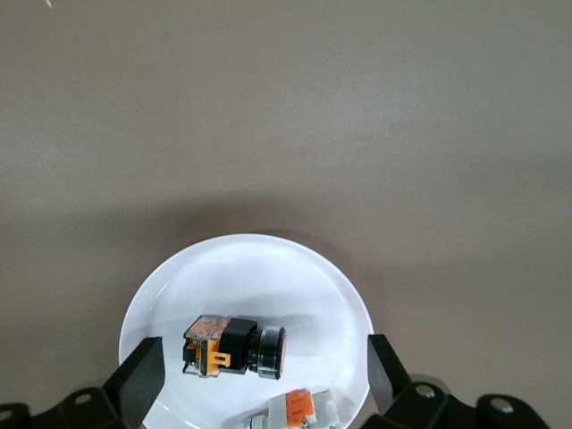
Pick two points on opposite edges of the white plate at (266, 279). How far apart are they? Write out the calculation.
Physical size ≈ 18.0 cm
Edges: (121, 331), (372, 331)
Size in the image = 372 - 121 = 251 px
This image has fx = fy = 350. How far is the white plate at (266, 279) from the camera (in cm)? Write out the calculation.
Distance from the camera = focal length · physical size / size in the image = 350 · 18.0 / 251 = 25.1 cm
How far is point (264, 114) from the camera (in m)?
0.24
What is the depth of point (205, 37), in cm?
23.8
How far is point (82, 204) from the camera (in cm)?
25.1
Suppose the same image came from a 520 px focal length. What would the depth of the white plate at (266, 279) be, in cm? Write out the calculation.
Distance from the camera = focal length · physical size / size in the image = 520 · 18.0 / 251 = 37.3 cm
